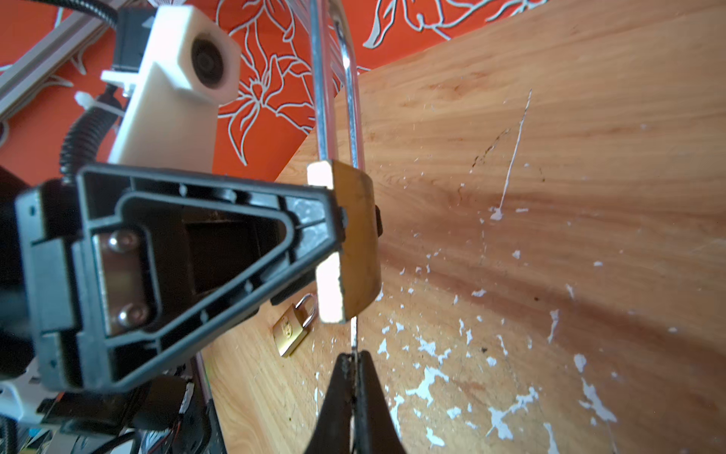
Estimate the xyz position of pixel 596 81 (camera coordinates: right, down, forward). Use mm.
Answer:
(252, -134, 264)

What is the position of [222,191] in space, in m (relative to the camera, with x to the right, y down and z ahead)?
(-0.040, -0.008, 0.077)

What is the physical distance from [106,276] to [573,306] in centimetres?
25.2

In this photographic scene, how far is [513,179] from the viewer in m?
0.260

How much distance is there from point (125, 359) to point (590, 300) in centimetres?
25.1

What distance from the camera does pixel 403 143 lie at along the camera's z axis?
412mm

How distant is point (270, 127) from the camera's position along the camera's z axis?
27.61 inches

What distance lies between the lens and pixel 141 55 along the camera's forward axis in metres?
0.116

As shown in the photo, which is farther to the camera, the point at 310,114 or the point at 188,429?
the point at 310,114

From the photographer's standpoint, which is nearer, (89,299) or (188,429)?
(89,299)

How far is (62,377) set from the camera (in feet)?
0.255

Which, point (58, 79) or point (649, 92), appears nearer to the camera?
point (649, 92)

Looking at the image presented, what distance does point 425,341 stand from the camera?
0.736 feet

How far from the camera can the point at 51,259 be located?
0.252 feet

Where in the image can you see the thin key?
(354,338)

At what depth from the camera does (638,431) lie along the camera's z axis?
13.5 centimetres

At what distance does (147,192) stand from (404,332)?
226 millimetres

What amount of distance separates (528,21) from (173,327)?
54.4 cm
